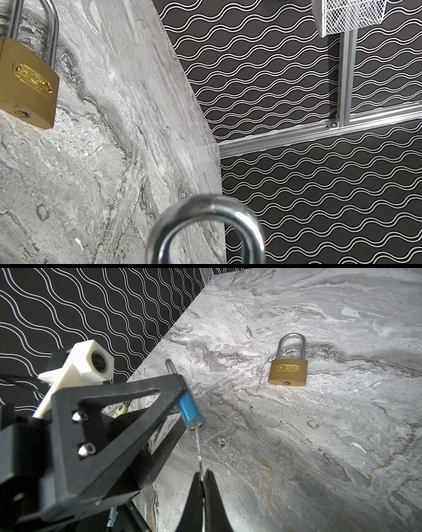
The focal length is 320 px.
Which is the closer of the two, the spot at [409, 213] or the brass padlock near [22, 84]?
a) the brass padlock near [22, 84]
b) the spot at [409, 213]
a
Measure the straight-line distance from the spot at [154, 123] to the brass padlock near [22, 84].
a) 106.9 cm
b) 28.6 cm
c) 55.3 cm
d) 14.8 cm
b
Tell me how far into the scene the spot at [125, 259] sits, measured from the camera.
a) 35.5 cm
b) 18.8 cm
a
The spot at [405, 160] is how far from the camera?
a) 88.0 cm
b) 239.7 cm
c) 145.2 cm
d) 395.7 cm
a
